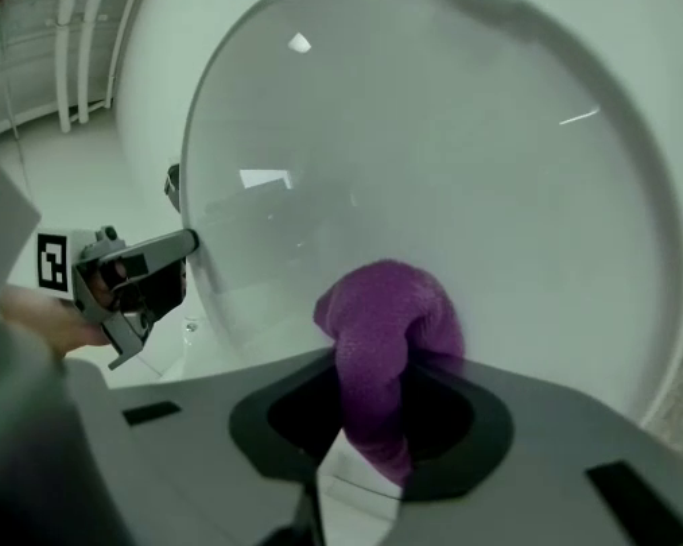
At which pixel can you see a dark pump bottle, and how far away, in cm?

not in the image

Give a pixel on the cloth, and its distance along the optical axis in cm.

(x=387, y=322), 8.0 cm

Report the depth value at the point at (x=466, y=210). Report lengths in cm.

7.8

